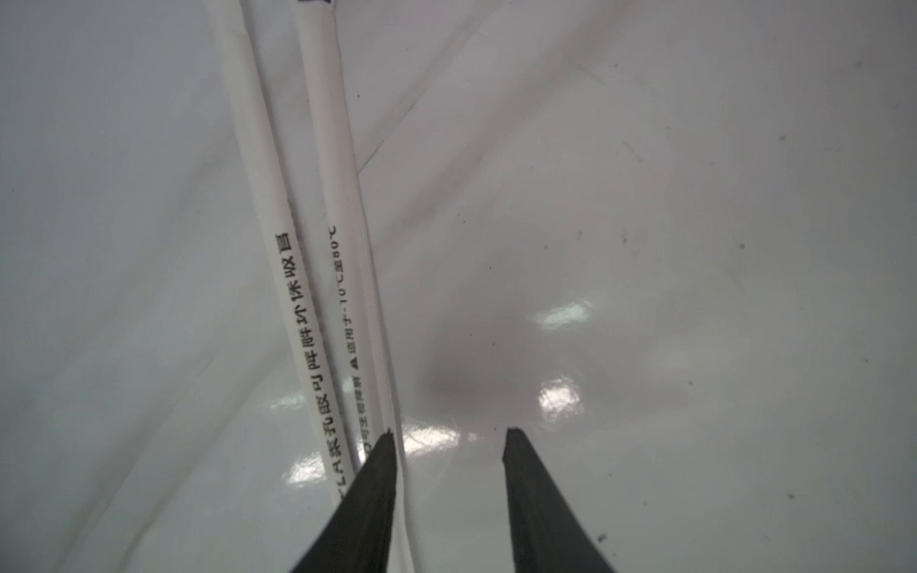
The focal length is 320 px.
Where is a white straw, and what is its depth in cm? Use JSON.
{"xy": [313, 28], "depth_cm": 9.9}
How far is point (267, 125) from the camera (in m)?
0.104
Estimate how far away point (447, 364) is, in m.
0.111
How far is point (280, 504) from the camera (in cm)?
12.0
